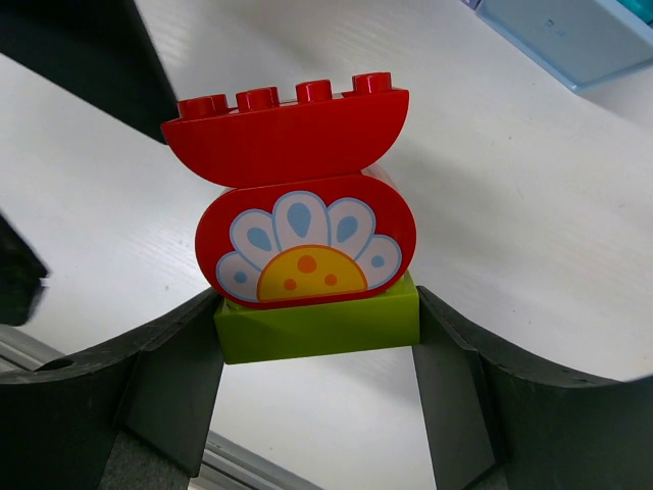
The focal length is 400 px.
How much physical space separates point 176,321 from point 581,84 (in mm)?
230

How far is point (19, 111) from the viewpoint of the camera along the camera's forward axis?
0.259 meters

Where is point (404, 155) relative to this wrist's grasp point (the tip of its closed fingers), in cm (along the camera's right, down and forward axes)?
(4.7, -7.0, 8.8)

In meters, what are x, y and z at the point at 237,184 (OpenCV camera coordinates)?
(-0.026, -0.015, 0.107)

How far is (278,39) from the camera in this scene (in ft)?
0.765

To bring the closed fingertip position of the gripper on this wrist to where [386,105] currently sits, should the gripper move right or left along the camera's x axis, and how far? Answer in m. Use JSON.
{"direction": "right", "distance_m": 0.018}

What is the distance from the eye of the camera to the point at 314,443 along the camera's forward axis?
280mm

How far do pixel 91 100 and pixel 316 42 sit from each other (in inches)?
5.45

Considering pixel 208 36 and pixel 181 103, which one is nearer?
pixel 181 103

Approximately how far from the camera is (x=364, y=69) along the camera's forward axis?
231 mm

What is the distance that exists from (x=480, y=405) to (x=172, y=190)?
0.235 metres

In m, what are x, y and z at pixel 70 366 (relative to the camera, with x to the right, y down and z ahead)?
(-0.049, 0.023, 0.073)

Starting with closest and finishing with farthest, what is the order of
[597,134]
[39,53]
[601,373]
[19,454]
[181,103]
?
[19,454]
[181,103]
[39,53]
[597,134]
[601,373]

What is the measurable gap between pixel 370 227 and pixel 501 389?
0.185 feet

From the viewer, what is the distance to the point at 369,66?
0.230m

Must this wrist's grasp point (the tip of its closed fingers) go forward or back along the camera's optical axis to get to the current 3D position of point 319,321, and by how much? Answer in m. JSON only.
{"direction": "back", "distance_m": 0.027}

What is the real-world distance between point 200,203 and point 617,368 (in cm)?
28.2

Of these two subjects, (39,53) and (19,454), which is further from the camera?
(39,53)

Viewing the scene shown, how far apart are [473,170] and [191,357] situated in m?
0.190

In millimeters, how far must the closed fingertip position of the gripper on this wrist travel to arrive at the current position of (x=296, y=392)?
152

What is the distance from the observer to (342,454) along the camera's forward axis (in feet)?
0.917

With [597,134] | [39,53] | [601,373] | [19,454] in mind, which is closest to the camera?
[19,454]

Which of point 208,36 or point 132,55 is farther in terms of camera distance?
point 208,36

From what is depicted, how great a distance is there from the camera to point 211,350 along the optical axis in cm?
12.3

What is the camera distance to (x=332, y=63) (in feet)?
0.763

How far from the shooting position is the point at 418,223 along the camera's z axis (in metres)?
0.244

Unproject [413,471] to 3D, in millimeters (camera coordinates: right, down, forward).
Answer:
(54, 159, 276)
